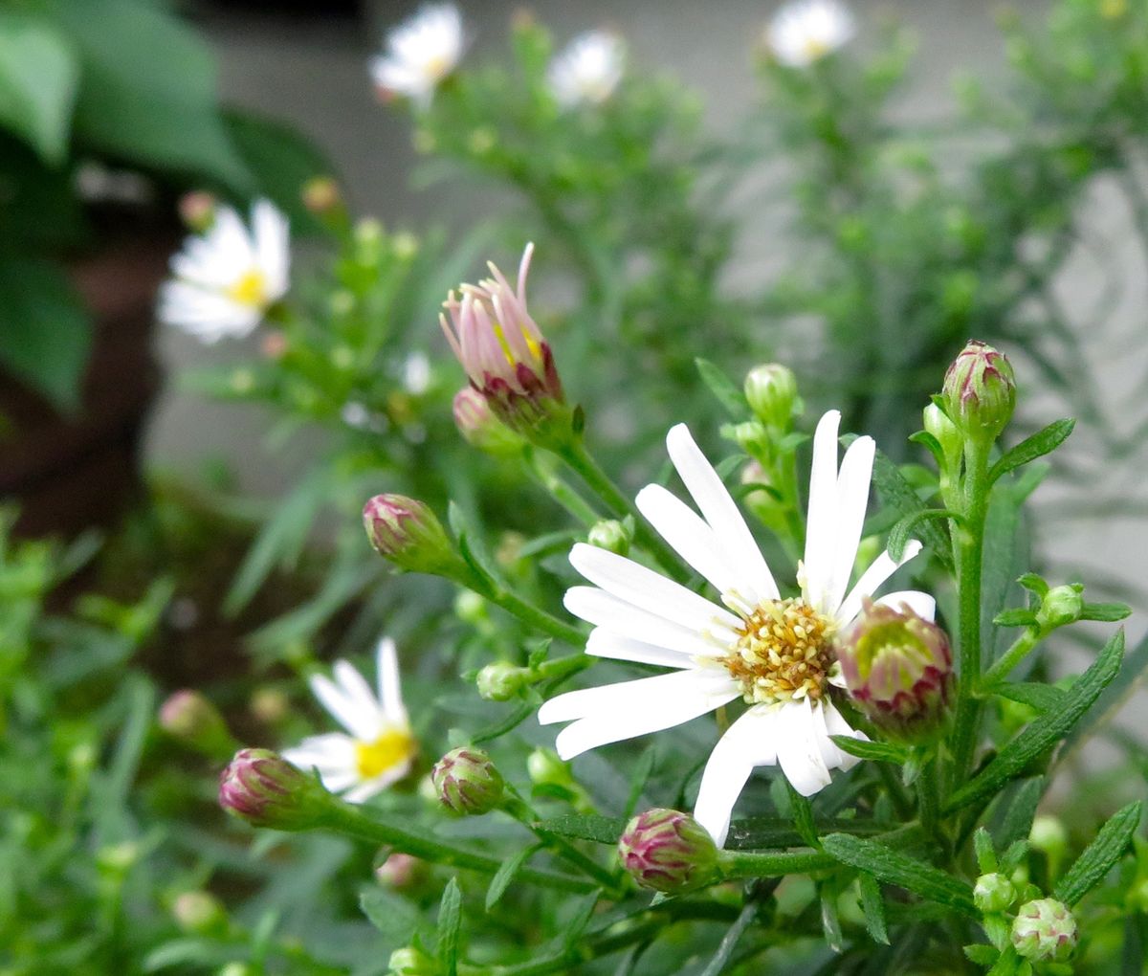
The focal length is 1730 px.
Input: what depth is the green stem near (x=968, y=604) at
(1) 914mm
(2) 219mm
(3) 107mm
(4) 447mm
Output: 3
Input: depth of the white petal near (x=642, y=696)
(1) 13mm
(2) 27mm
(3) 109mm
(4) 54mm
Output: 3
Input: Would you say the yellow pollen disc near (x=782, y=653) lies more than 50mm from where the camera is?
(1) No
(2) Yes
Output: 2
Input: Give the depth of the white aster flower near (x=731, y=632) relative to the camera.
(1) 112mm
(2) 60mm
Output: 1
Input: Between the white petal near (x=642, y=696) and the white aster flower near (x=731, y=632), what's the distance? Measure in millimeters.
Output: 8mm
